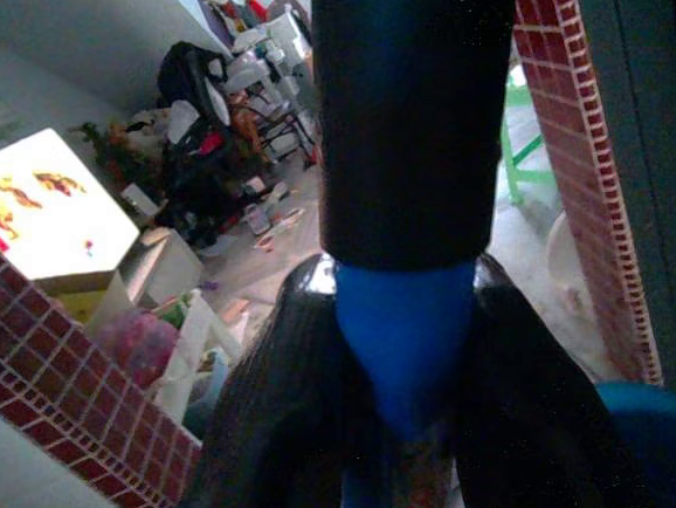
How far away does pixel [607, 116] sit from the point where this was shot? A rough figure will do.

62 cm

Judging from the image, how far is pixel [380, 393] from pixel [659, 170]? A rough figure will do.

76 cm

distance camera pixel [380, 393]
A rough figure will do.

7 cm

Which is at less depth: pixel [643, 6] or pixel [109, 337]?

Pixel [643, 6]

What's the camera's distance to pixel [659, 170]? A rough figure will do.

66 cm

In this photo, does pixel [169, 356] lie less than 180 cm from the point the shot was taken from?

Yep

